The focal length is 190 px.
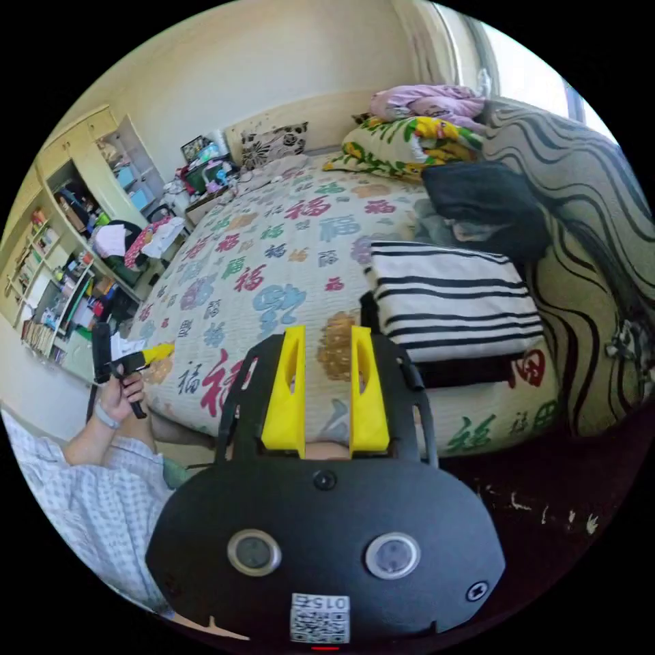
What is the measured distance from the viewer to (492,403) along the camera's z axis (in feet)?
0.779

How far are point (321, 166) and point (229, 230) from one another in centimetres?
71.3

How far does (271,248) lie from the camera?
1.751ft

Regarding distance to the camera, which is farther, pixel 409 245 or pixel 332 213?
pixel 332 213

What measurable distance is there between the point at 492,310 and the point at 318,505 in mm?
250

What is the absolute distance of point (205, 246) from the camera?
2.277 ft

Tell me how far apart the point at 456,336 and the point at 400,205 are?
57.7 cm

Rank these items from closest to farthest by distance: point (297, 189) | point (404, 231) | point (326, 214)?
point (404, 231) → point (326, 214) → point (297, 189)

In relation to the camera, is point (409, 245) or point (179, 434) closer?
point (409, 245)

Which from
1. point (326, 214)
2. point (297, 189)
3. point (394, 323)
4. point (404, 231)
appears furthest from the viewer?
point (297, 189)

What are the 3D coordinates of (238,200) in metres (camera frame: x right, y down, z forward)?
(-0.552, -0.808, 0.936)

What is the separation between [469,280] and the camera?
19.2 centimetres

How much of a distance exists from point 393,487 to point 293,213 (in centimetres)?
77.5

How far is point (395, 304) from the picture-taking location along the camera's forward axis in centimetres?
18.7

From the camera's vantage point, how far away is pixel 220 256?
1.972 feet

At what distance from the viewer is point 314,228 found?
54.0cm

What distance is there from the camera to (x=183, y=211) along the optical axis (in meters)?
1.250

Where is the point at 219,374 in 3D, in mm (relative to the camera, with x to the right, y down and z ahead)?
(-232, 88, 364)

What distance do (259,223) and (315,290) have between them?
0.480 metres

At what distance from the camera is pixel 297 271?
1.494 ft

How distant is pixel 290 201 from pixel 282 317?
2.008 ft

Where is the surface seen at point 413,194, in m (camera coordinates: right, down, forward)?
(0.320, -0.517, 0.572)

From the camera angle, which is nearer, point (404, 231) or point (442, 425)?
point (442, 425)
